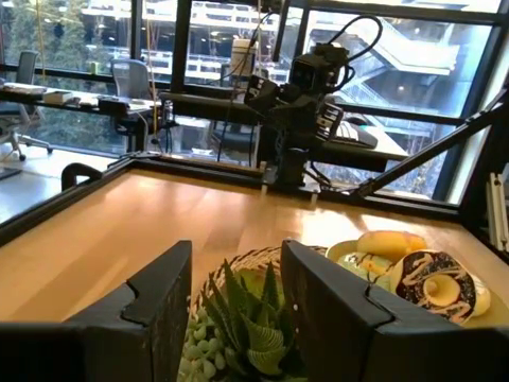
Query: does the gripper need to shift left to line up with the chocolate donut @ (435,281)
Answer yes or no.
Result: No.
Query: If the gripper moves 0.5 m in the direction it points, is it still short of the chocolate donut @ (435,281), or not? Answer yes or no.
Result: No.
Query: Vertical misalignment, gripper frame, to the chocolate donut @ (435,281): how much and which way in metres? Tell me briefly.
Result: Target offset 0.154 m down.
